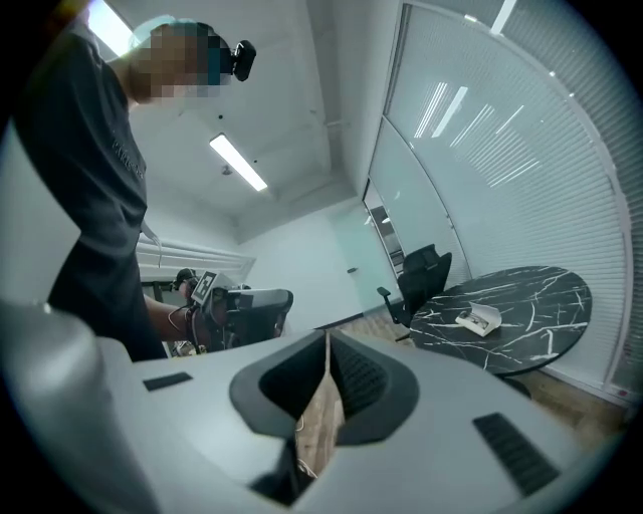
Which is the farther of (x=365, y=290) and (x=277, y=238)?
(x=277, y=238)

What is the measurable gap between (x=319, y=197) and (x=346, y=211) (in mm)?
706

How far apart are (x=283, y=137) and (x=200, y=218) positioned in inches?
88.64

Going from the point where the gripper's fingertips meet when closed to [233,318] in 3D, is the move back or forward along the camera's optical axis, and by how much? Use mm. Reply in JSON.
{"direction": "forward", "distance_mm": 94}

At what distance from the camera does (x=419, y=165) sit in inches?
43.18

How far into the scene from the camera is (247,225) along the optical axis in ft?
11.349

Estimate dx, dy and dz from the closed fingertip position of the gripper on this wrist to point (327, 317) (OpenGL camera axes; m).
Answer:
(0.050, -1.164, -2.711)

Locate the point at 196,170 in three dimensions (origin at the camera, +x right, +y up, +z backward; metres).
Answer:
(-2.201, 1.463, -1.928)

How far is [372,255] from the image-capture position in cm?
298.3

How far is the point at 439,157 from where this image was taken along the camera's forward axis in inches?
33.32

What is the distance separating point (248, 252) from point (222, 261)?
70.2 centimetres

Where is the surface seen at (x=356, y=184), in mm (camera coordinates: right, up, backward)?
(680, 1546, -3074)

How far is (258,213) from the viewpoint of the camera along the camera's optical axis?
3.476 m

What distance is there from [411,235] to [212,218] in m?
3.780

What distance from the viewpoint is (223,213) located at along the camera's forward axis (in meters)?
3.277

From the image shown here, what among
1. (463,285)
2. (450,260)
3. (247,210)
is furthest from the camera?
(247,210)

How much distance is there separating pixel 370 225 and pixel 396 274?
45.52 inches

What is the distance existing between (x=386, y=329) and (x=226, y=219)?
4108 mm

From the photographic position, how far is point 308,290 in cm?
296.3

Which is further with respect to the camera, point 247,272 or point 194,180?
point 247,272

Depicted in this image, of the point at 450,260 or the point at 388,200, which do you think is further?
the point at 388,200

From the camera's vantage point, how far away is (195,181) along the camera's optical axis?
2106 mm

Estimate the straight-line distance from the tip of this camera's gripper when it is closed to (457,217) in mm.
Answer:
1353

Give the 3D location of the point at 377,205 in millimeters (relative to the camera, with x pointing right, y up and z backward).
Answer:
(1150, 1099, -3133)

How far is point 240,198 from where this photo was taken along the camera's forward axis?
10.263ft

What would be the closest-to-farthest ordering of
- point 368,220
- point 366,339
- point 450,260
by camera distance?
point 366,339, point 450,260, point 368,220

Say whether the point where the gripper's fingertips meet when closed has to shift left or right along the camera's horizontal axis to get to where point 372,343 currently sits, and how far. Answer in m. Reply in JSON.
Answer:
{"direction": "right", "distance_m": 0.034}
